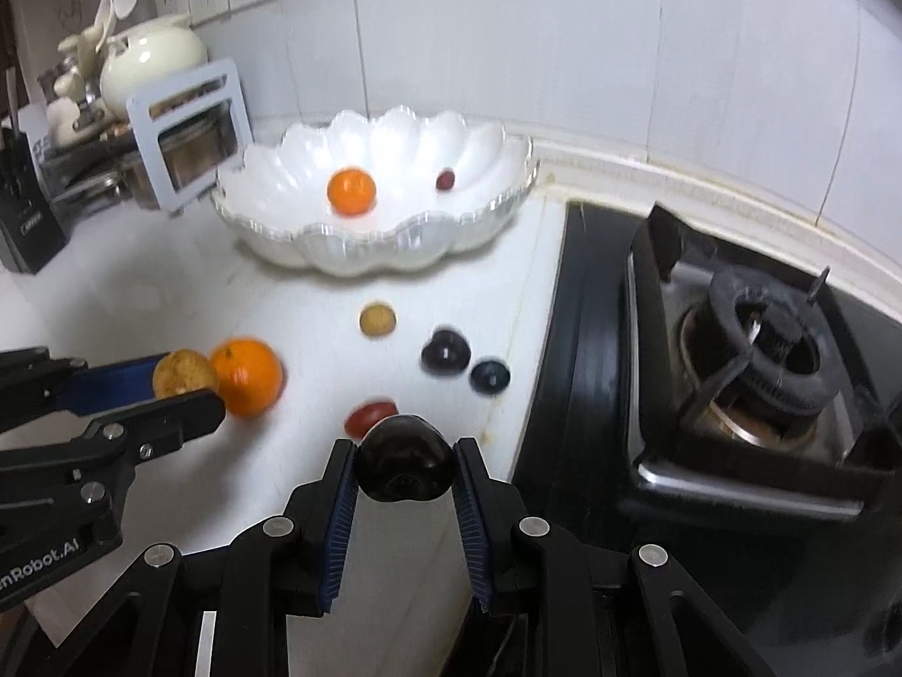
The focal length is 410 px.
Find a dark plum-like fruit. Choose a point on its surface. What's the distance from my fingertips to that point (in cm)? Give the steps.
Where the fingertips would meet: at (407, 452), depth ≈ 12.9 cm
Dark plum-like fruit: at (491, 376), depth ≈ 21.9 cm
Ahead = object depth - fingertip depth = 21.9 - 12.9 = 9.0 cm
Right of the fingertips ≈ 4.7 cm
Down from the fingertips ≈ -1.7 cm
Distance = √(ahead² + right² + down²) = √(9.0² + 4.7² + (-1.7)²) = 10.3 cm
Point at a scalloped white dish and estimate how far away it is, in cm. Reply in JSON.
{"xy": [275, 204], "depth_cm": 36.4}
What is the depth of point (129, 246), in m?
0.404
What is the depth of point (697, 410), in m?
0.142
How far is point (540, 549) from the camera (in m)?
0.068
